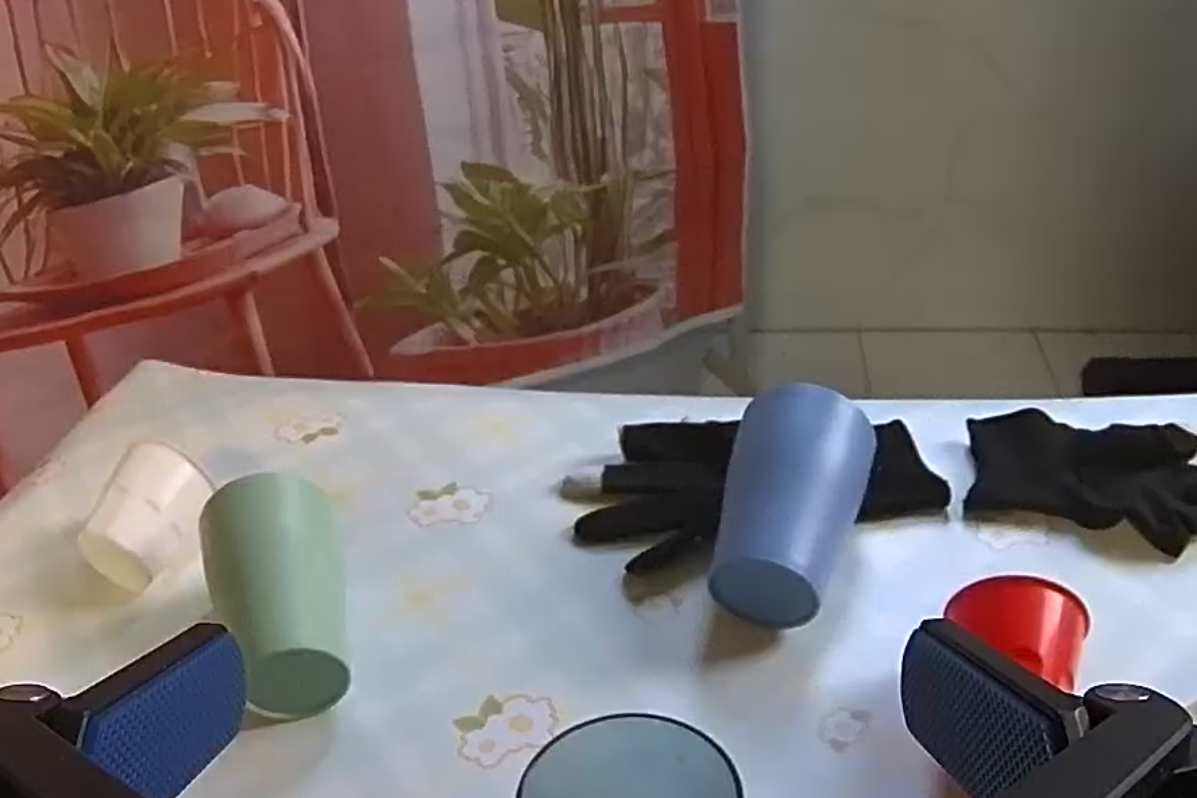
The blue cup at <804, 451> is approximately 6cm in width.
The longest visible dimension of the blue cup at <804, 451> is 11cm.
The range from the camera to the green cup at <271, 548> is 42cm.
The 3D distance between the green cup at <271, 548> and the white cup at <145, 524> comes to 10cm.
